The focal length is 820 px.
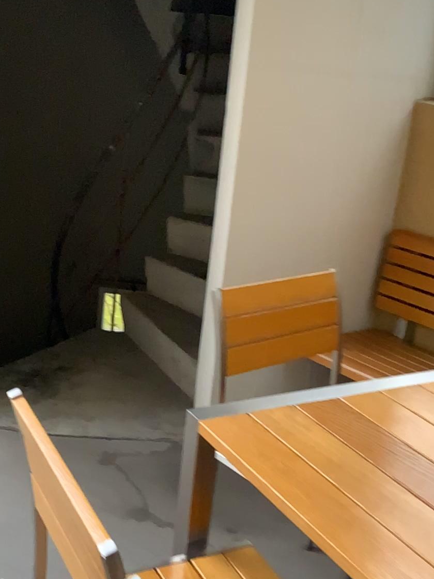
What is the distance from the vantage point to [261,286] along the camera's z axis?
2.17 metres

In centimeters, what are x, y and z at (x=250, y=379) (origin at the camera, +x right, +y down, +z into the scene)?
(9, 25, 231)

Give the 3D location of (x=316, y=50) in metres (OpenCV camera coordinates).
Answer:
(0.32, -0.78, 2.70)

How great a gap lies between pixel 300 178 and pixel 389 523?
169 cm

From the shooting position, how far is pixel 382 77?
9.60ft

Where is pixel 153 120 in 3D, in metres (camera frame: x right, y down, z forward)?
(-0.32, -0.85, 4.08)

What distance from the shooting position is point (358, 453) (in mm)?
1530

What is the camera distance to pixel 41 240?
3859 mm

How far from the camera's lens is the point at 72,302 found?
3.99m

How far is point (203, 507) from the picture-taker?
1.68 metres

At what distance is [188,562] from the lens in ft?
5.38

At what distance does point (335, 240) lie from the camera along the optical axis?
302 cm

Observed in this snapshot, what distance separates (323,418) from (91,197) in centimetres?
249

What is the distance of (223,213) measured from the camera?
2739mm
